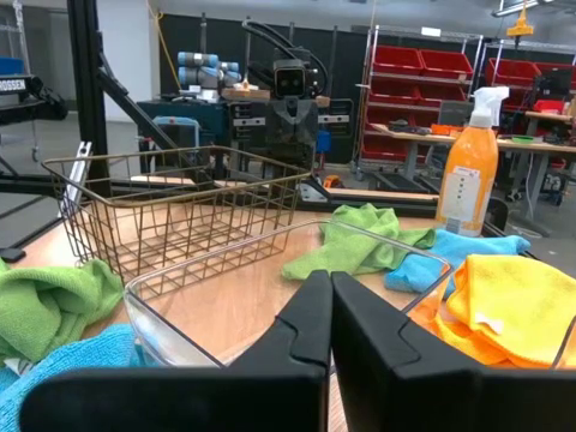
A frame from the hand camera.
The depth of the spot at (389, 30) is 408.0 centimeters.
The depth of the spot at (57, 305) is 33.4 centimeters.
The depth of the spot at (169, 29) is 418.2 centimeters.
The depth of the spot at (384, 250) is 53.6 centimeters.
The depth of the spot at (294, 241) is 60.7 centimeters.
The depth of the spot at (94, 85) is 67.9 centimeters.
